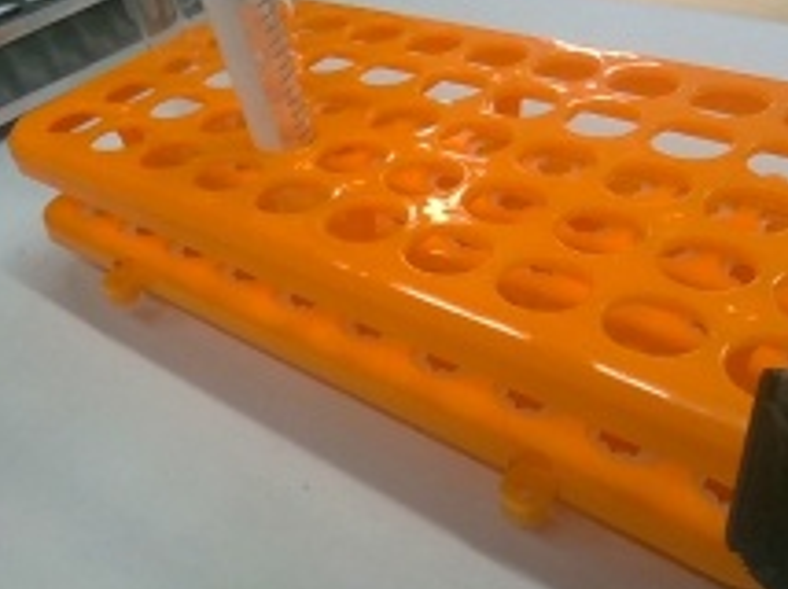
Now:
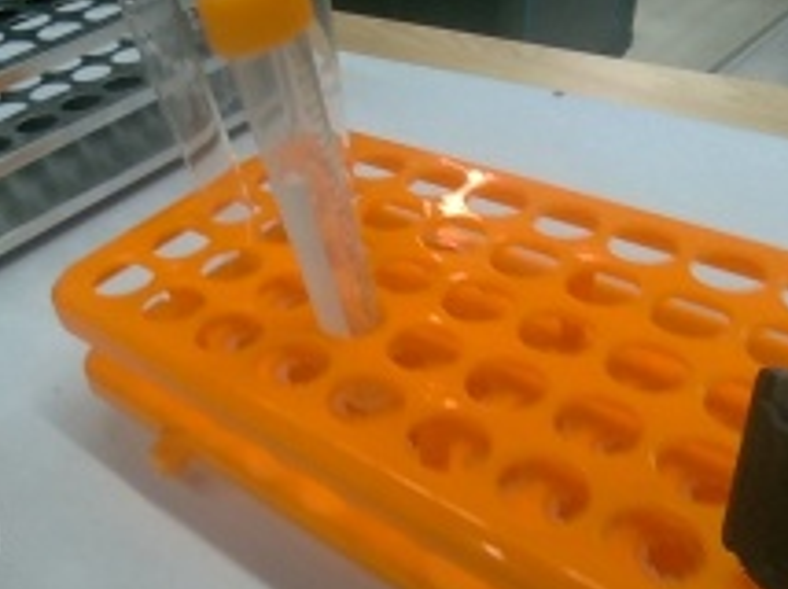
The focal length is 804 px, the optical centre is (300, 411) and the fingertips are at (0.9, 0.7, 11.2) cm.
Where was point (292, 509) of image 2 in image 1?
[233, 321]
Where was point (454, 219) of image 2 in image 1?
[391, 60]
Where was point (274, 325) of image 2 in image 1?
[216, 149]
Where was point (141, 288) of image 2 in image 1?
[92, 128]
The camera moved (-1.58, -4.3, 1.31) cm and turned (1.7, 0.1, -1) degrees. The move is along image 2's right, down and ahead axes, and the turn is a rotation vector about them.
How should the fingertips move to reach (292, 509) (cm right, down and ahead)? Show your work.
Same point in image 1: (233, 321)
Lens distortion: small
Corrected for the turn = (233, 321) rotated by (-1.7, -0.1, 1) degrees = (233, 344)
Parallax in y = 344 - 509 = -165 px
Pixels from centre = 344 - 411 = -67 px
Depth = (focal length * move down - pixels from centre * move ahead) / parallax = (804 * (-4.3) - (-67) * 1.31) / (-165) = (-3457.2 - (-87.77)) / (-165) = -3369.43 / (-165) = 20.4 cm
Right of the camera = (x - centre x) * depth / focal length = (292 - 300) * 20.4 / 804 = -0.2 cm
Down from the camera = (y - centre y) * depth / focal length = (509 - 411) * 20.4 / 804 = 2.5 cm
From the fingertips = (right, down, depth) - fingertips = (-0.2, 2.5, 20.4) - (0.9, 0.7, 11.2) = (-1.1, 1.8, 9.2) cm
Between the fingers? no
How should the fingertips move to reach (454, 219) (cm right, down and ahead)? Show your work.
Same point in image 1: (391, 60)
Lens distortion: small
Corrected for the turn = (391, 60) rotated by (-1.7, -0.1, 1) degrees = (394, 90)
Parallax in y = 90 - 219 = -129 px
Pixels from centre = 90 - 411 = -321 px
Depth = (focal length * move down - pixels from centre * move ahead) / parallax = (804 * (-4.3) - (-321) * 1.31) / (-129) = (-3457.2 - (-420.51)) / (-129) = -3036.69 / (-129) = 23.5 cm
Right of the camera = (x - centre x) * depth / focal length = (454 - 300) * 23.5 / 804 = 4.5 cm
Down from the camera = (y - centre y) * depth / focal length = (219 - 411) * 23.5 / 804 = -5.6 cm
From the fingertips = (right, down, depth) - fingertips = (4.5, -5.6, 23.5) - (0.9, 0.7, 11.2) = (3.6, -6.3, 12.3) cm
Between the fingers? no
